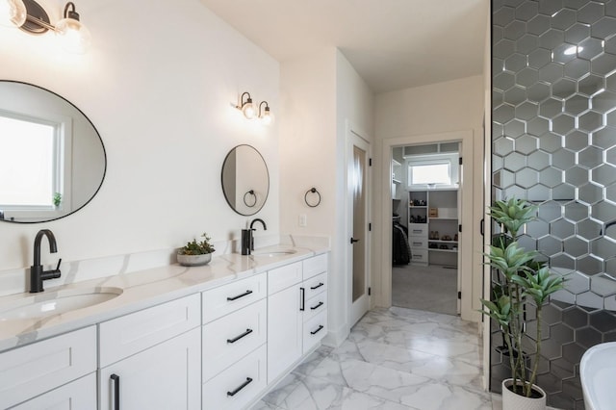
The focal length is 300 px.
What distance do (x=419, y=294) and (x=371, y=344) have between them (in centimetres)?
191

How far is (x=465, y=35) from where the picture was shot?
2604 mm

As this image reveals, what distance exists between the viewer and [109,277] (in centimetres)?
158

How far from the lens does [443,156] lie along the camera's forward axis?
21.8 ft

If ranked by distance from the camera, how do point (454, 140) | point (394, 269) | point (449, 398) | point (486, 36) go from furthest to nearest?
point (394, 269)
point (454, 140)
point (486, 36)
point (449, 398)

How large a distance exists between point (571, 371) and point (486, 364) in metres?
0.46

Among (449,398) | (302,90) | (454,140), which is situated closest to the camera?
(449,398)

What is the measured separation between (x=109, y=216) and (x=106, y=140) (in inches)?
16.0

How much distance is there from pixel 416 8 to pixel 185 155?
2.00 m

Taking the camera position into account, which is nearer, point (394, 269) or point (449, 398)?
point (449, 398)

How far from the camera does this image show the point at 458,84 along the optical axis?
3.48 meters

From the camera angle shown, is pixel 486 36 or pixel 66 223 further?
pixel 486 36

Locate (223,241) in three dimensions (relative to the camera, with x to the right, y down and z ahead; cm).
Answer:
(-66, 28, 236)

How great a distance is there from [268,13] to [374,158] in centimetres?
214

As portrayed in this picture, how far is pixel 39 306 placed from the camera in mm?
1240

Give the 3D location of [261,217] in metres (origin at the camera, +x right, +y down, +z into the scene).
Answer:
(-0.44, 0.12, 2.82)

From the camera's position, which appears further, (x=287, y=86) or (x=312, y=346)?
(x=287, y=86)

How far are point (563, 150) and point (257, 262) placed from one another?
2068 mm

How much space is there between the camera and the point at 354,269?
11.1 ft

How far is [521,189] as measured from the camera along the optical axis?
1996 millimetres

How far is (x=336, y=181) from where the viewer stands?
9.15ft

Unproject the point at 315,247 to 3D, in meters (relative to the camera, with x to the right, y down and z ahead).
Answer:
(0.07, 0.39, 2.76)

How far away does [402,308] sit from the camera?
3811mm
